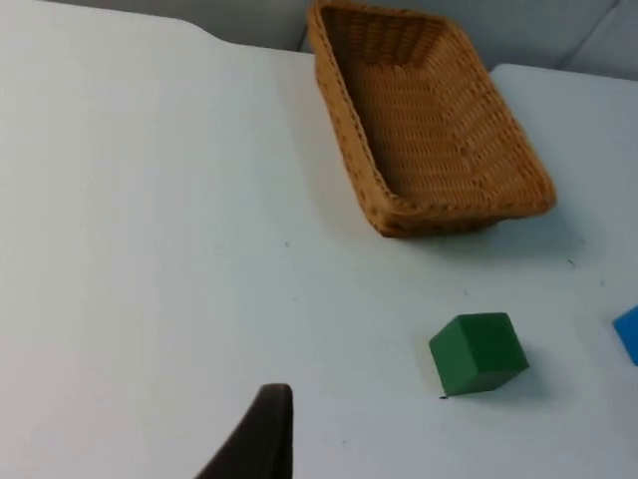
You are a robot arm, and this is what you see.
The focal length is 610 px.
The photo places pixel column 613, row 196 at a depth of 738 mm.
In this image, the depth of the basket near column 439, row 212 is roughly 526 mm.
A string stretched from pixel column 161, row 344 to the basket near column 439, row 212 would measure 252 mm.
